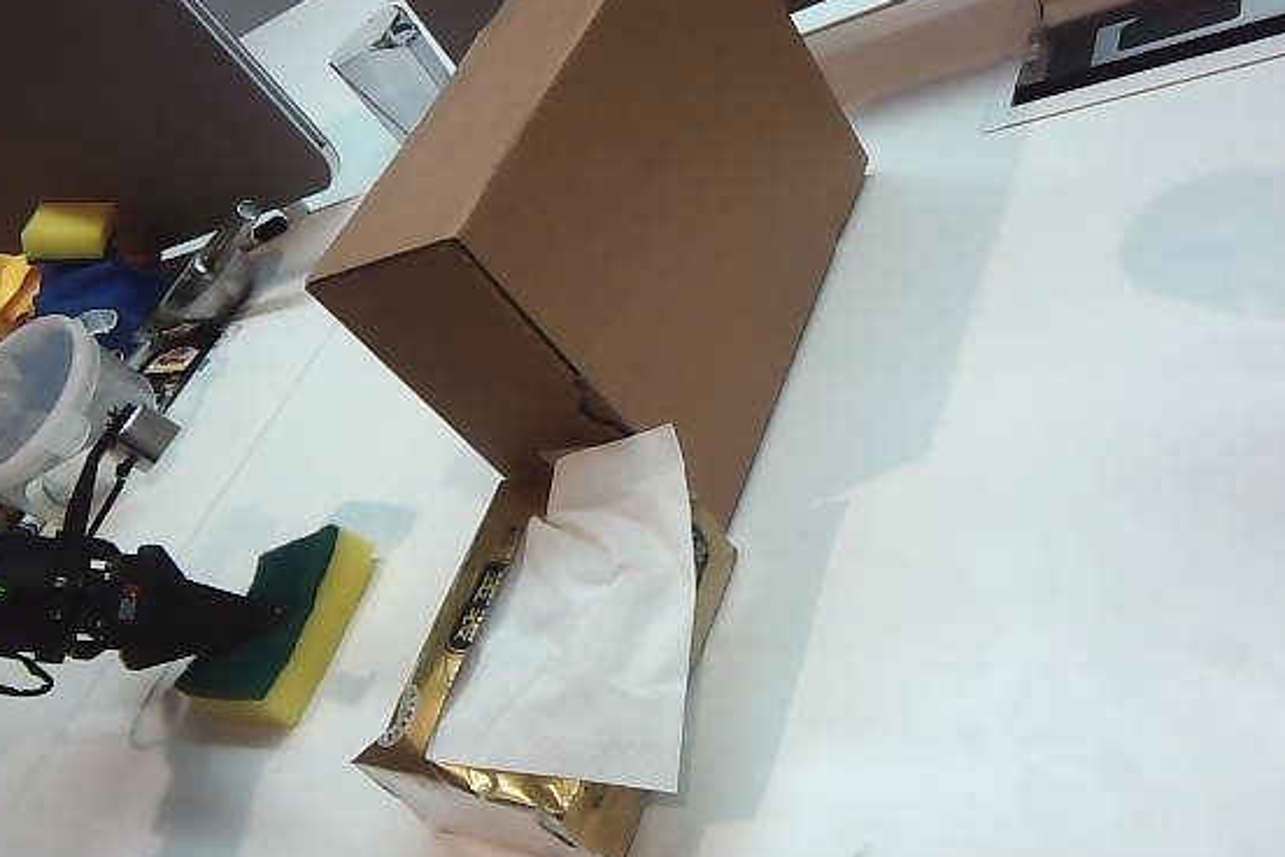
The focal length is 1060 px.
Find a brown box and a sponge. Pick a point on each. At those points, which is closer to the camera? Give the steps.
Brown box: pixel (585, 259), depth ≈ 37.7 cm
Sponge: pixel (259, 683), depth ≈ 51.8 cm
Comparison: 37.7 < 51.8
Answer: brown box
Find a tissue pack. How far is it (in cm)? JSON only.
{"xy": [564, 818], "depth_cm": 33.7}
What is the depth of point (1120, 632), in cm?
32.0
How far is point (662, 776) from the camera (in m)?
0.341
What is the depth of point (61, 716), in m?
0.665
